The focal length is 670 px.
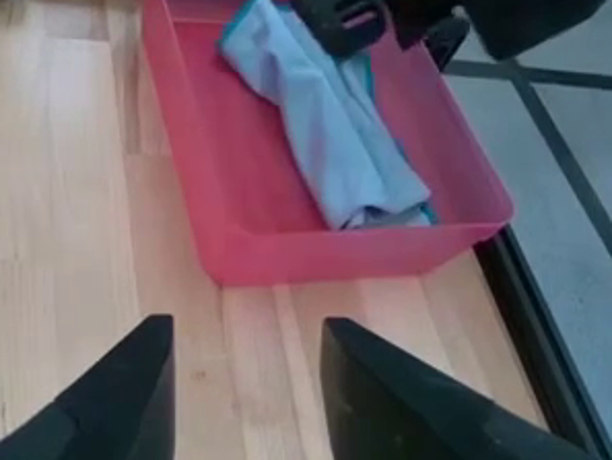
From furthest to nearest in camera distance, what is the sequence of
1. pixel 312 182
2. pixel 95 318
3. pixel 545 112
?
pixel 545 112 → pixel 312 182 → pixel 95 318

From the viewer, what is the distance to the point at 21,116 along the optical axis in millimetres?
410

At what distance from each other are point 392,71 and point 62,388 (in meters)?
0.480

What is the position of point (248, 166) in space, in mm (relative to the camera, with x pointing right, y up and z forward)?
(-41, 44, 463)

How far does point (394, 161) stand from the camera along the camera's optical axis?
46.0 cm

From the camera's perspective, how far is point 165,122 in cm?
45.0

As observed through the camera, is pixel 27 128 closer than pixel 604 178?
Yes

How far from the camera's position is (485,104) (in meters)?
2.014

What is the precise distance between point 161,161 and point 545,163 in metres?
1.690

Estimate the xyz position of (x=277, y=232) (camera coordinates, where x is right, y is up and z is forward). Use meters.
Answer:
(-0.020, -0.001, 0.439)

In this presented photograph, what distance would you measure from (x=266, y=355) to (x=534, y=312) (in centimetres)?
18.0

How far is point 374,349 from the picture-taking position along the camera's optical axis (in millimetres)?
95

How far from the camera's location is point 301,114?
0.462 m

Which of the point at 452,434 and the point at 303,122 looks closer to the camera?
the point at 452,434

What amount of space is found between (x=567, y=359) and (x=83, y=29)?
1.300 ft

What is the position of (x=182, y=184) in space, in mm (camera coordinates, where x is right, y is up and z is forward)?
(-80, 29, 423)

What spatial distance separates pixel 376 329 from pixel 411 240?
0.060 meters

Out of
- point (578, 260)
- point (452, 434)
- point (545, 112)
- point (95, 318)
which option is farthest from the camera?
point (545, 112)

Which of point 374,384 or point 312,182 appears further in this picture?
point 312,182

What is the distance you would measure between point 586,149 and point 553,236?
0.412 metres

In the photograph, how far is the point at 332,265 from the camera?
0.406 metres

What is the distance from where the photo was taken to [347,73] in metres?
0.477

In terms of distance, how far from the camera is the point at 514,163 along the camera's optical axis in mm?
1903
